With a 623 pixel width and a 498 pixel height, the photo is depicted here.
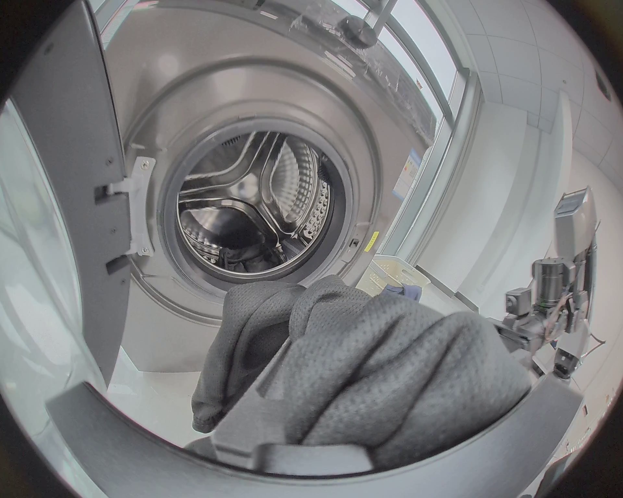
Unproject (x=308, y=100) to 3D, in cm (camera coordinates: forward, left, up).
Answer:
(17.8, 0.4, 19.7)

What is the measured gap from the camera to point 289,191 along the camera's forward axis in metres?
0.556

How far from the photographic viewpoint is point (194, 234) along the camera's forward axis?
0.469 metres

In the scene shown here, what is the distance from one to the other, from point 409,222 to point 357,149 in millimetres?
1945

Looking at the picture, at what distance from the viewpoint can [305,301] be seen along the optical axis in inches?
3.63

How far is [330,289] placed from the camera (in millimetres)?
100

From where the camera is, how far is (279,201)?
552 millimetres

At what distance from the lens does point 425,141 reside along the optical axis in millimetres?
286

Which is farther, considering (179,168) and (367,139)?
(367,139)

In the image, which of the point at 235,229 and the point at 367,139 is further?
the point at 235,229

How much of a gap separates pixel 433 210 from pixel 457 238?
542mm

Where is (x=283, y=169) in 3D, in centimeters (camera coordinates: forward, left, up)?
(49.9, 8.9, 25.3)

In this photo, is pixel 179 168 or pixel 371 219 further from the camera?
pixel 371 219

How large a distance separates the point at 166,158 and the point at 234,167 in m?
0.297

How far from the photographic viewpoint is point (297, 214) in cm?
61.6

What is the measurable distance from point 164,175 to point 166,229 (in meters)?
0.068

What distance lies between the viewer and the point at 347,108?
20.3 cm

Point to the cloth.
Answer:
(376, 362)
